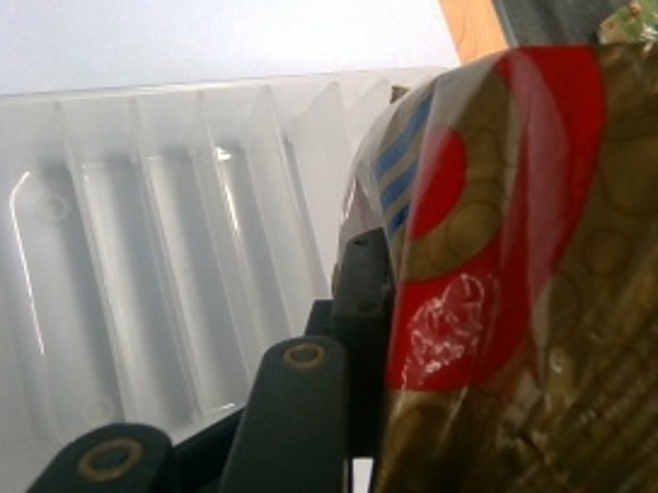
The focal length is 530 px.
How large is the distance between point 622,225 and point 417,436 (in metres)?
0.038

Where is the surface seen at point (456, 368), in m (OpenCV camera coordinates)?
(0.017, 0.016, 0.067)

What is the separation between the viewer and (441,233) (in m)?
0.068

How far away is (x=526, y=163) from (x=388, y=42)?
276 millimetres

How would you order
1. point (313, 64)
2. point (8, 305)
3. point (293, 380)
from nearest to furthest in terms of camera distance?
point (293, 380) → point (8, 305) → point (313, 64)

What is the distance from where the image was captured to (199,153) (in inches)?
10.14

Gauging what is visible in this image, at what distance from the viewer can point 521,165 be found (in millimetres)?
61

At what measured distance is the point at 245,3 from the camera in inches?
11.32

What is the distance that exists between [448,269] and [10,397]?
0.731 ft

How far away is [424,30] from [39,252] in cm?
24.1

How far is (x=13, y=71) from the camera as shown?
0.817 feet

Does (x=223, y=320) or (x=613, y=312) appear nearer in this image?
(x=613, y=312)

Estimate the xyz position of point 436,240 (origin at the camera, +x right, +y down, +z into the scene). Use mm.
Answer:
(14, -1, 68)

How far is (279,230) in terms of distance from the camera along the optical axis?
10.58 inches

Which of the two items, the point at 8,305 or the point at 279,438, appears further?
the point at 8,305

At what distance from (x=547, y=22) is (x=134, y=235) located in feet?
4.253

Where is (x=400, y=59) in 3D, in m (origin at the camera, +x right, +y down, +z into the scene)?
(0.044, -0.113, 0.312)

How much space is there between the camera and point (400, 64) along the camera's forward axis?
312 millimetres

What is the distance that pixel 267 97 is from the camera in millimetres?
230

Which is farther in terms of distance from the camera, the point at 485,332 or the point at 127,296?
the point at 127,296

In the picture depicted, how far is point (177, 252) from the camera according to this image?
255 millimetres

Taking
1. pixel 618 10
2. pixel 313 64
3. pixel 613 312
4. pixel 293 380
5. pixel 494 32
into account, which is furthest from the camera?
pixel 618 10

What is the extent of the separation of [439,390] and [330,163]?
0.215 meters
